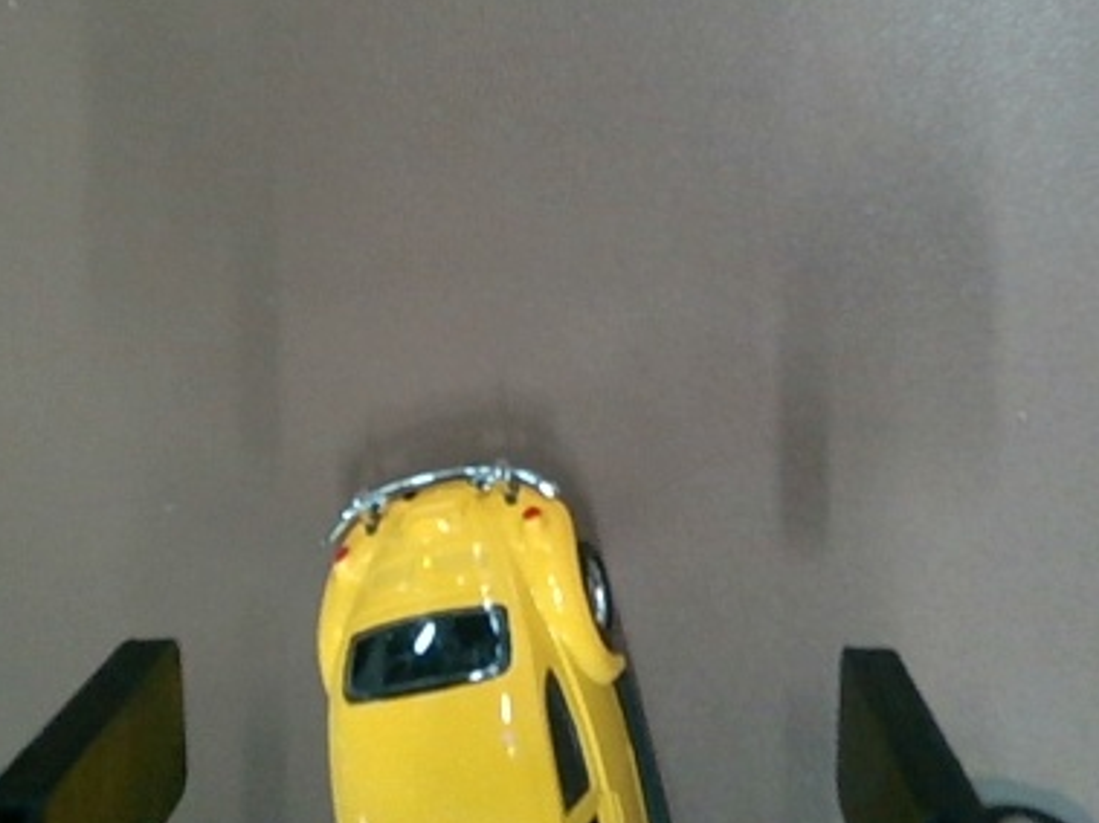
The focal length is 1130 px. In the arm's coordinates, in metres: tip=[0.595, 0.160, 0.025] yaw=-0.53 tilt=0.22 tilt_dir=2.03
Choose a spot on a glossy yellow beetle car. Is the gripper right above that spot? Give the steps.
Glossy yellow beetle car: at (485, 754)
Where the gripper would land: (521, 673)
Gap right in the image ~ -0.003 m
Gap up in the image ~ -0.009 m
Image right, in the arm's axes = (cos(yaw), sin(yaw)) = (cos(-0.53), sin(-0.53)) = (0.863, -0.506)
Image up, in the arm's axes = (-sin(yaw), cos(yaw)) = (0.506, 0.863)
Move = gap right * image right + gap up * image up = -0.003 * (0.863, -0.506) + (-0.009) * (0.506, 0.863) = (-0.007, -0.006) m
New position = tip + move = (0.595, 0.160) + (-0.007, -0.006) = (0.588, 0.154) m
Distance to move = sqrt((-0.007)**2 + (-0.006)**2) = 0.009 m
Lined up (within 0.02 m)? 0.009 < 0.02, so yes
